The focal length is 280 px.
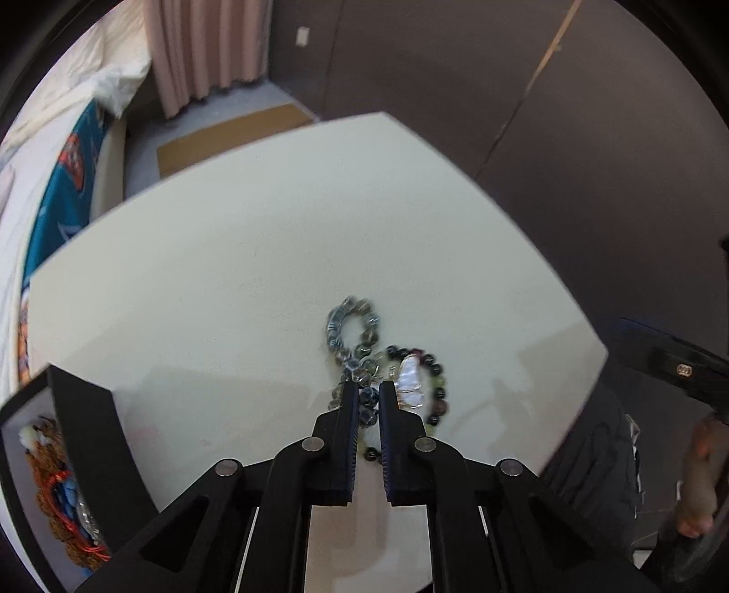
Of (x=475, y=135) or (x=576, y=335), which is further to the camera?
(x=475, y=135)

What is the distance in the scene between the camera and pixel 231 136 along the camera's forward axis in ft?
2.844

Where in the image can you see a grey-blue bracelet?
(353,326)

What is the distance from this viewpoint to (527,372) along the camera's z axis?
171 millimetres

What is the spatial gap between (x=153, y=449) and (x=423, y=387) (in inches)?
6.39

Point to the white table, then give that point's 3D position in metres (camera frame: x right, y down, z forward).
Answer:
[250,255], at (-0.076, -0.041, 0.170)

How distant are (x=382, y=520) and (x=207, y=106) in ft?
5.448

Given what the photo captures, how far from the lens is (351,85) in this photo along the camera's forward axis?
2.389 ft

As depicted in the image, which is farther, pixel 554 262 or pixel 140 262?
pixel 554 262

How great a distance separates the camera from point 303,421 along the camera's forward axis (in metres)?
0.137

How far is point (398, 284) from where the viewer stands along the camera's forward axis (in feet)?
0.594

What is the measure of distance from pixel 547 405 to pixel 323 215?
213 mm

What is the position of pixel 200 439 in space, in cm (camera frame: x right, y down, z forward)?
(-8.9, 6.5, 12.1)

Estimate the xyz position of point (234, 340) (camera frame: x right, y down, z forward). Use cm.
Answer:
(-7.5, 1.4, 14.7)

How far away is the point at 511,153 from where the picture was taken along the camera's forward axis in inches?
18.81

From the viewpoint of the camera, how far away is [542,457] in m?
0.145

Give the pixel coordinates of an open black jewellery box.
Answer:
(86, 438)

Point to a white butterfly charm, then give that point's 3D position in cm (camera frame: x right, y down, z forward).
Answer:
(410,378), at (2.5, 3.5, 15.4)

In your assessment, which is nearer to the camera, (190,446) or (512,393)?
(190,446)

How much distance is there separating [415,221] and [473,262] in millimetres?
54

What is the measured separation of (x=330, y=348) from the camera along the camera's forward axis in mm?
156
